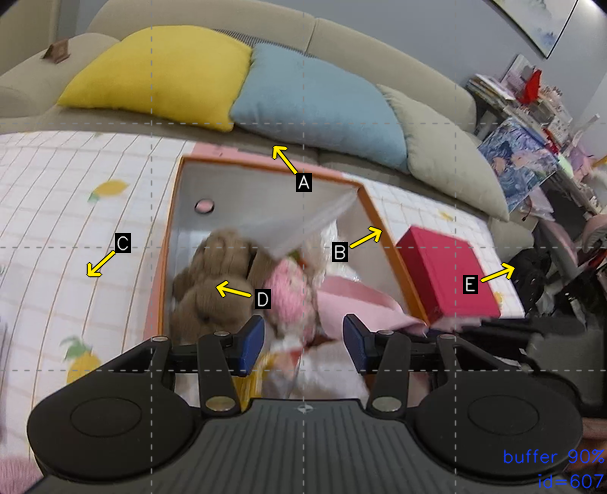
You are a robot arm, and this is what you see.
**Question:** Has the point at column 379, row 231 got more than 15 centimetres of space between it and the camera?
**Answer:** Yes

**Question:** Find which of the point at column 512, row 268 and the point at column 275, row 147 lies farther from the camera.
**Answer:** The point at column 512, row 268

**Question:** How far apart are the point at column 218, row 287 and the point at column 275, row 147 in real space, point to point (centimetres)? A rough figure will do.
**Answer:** Roughly 41 centimetres

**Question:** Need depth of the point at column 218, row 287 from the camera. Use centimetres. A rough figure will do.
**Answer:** Roughly 22 centimetres

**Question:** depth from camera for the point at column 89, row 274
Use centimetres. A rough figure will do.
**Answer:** Roughly 25 centimetres

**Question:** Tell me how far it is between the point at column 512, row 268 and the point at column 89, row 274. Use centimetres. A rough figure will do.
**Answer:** Roughly 123 centimetres

